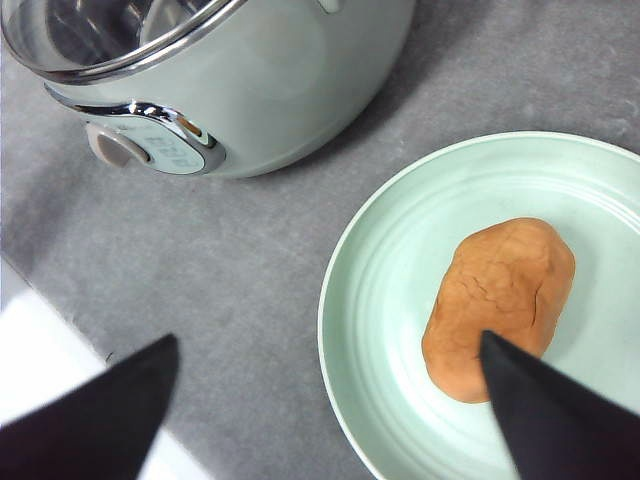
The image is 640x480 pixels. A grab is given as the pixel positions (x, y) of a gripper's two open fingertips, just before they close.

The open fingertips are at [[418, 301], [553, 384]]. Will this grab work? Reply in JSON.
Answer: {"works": true}

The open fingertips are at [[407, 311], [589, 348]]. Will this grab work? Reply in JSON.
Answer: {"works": true}

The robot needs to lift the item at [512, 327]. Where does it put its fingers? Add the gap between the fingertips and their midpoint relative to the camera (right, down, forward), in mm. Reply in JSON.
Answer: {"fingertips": [[425, 286], [581, 343]], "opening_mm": 74, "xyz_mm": [82, 36, 220]}

